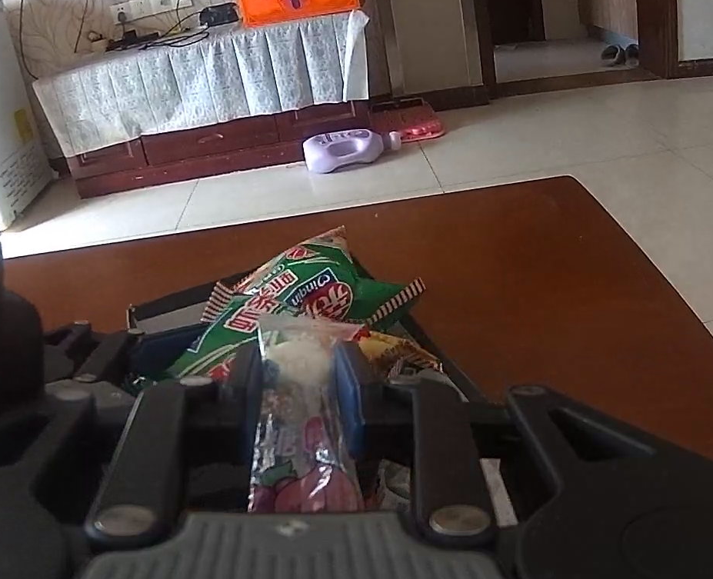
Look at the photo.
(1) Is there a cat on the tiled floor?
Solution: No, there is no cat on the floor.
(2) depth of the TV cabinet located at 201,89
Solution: approx. 1.82 m
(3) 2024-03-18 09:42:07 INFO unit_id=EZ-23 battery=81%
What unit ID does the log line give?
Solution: EZ-23
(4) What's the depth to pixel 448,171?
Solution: approx. 1.75 m
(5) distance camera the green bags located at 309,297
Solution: approx. 0.33 m
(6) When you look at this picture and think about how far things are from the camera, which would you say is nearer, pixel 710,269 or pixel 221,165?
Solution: pixel 710,269
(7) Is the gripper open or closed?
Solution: Partly open, holding a packet
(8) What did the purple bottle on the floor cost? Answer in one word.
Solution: Unknown
